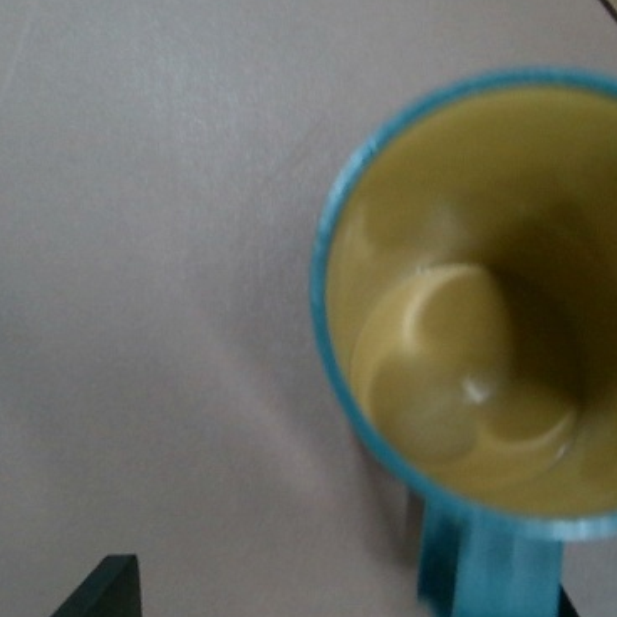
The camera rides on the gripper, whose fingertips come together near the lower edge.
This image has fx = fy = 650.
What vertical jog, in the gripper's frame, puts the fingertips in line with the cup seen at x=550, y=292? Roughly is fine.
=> It's 8 centimetres up.
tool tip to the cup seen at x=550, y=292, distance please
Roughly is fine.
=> Something like 11 centimetres.
